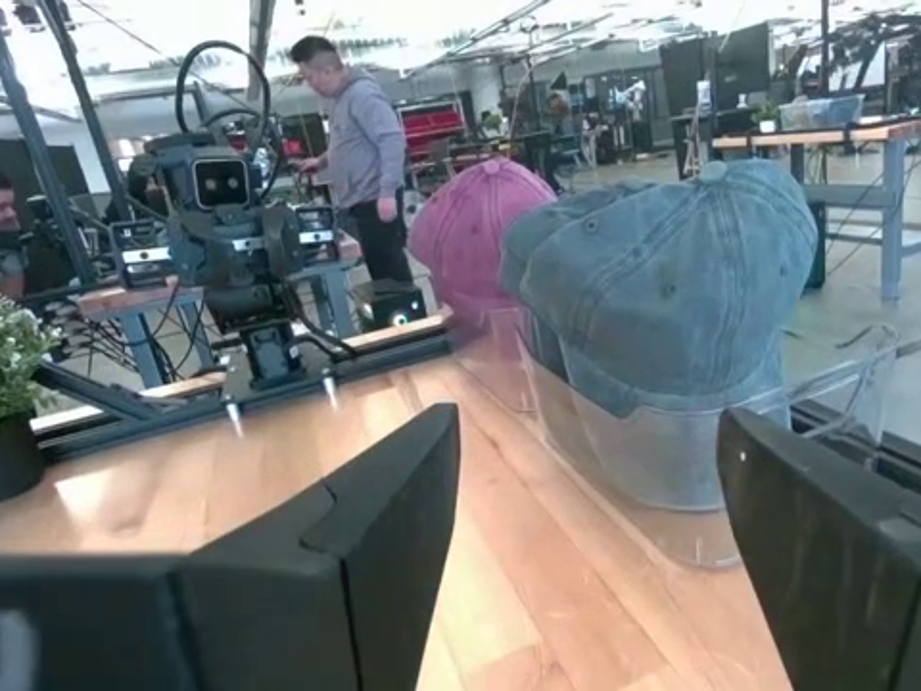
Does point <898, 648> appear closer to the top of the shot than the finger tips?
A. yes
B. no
B
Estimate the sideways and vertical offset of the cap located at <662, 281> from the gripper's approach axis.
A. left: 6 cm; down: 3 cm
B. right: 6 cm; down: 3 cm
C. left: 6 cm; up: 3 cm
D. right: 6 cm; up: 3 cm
B
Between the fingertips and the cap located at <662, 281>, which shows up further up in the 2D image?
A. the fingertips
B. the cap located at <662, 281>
B
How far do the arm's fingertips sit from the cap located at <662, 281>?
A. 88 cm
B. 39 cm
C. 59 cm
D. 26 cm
D
